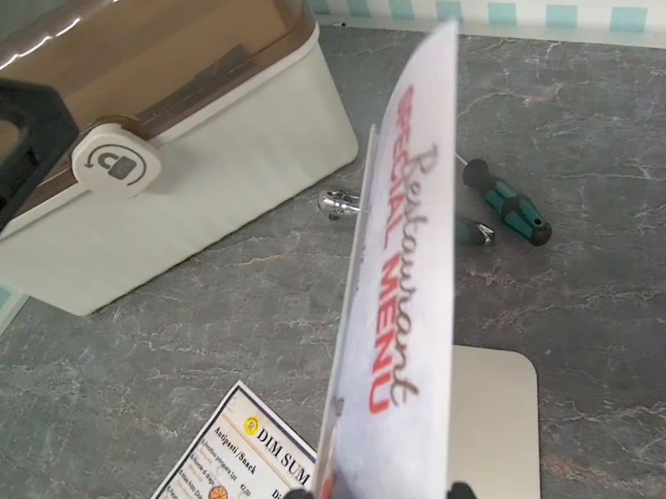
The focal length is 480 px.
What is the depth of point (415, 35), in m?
0.521
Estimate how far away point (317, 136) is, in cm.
41.0
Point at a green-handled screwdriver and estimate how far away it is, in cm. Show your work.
Pixel: (513, 206)
Edges: (467, 161), (547, 241)
Apparent size = √((547 - 467)² + (241 - 161)²) = 113 px
True size ≈ 9.2 cm
Distance = focal length · true size / apparent size = 480 · 9.2 / 113 = 39.1 cm
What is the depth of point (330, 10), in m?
0.610
